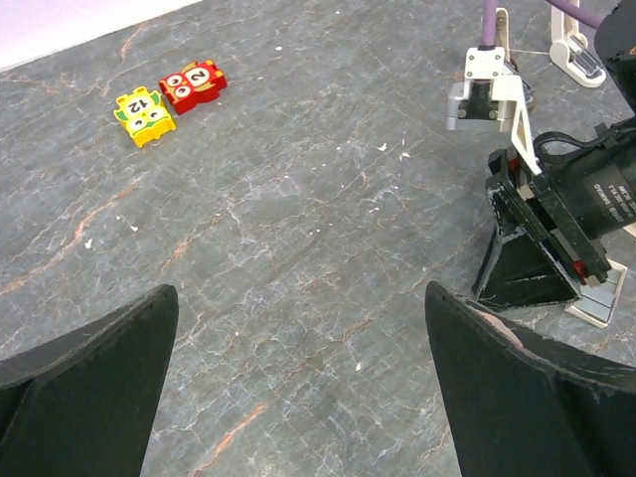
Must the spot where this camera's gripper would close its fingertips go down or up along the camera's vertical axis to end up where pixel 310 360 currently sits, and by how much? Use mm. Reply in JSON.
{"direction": "down", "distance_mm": 81}

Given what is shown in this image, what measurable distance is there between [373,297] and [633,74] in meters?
0.236

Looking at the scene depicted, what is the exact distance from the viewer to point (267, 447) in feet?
1.066

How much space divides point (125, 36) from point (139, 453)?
23.70 inches

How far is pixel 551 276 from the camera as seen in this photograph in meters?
0.304

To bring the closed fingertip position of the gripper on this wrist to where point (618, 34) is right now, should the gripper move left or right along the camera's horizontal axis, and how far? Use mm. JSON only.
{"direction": "right", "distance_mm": 155}

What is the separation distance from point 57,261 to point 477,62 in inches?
15.91

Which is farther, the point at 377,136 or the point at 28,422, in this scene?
the point at 377,136

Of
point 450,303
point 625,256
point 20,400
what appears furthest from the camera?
point 625,256

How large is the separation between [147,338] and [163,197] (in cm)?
34.8

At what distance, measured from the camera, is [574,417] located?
2.70 inches

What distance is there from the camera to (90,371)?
3.45 inches

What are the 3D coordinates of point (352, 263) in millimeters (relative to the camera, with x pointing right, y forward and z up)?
(31, 393, -23)

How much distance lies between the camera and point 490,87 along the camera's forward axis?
0.842ft

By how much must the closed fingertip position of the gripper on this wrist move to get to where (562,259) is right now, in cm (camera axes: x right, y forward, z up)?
(16.8, 13.7, 0.5)

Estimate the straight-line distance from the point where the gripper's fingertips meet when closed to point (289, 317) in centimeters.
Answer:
22.9

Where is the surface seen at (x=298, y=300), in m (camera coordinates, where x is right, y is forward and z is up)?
(-0.018, 0.379, -0.055)

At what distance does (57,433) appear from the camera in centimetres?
7.5

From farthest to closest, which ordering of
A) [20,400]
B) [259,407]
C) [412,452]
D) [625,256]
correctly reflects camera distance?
[625,256], [259,407], [412,452], [20,400]

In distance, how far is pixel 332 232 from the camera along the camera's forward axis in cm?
41.0

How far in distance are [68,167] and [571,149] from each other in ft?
1.751

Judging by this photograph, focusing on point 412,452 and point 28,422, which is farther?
point 412,452

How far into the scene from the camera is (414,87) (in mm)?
489

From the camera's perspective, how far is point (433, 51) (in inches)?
20.33

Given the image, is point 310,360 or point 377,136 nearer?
point 310,360

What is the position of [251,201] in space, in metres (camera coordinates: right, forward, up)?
(-0.067, 0.432, 0.037)

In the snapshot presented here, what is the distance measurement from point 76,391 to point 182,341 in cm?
30.1
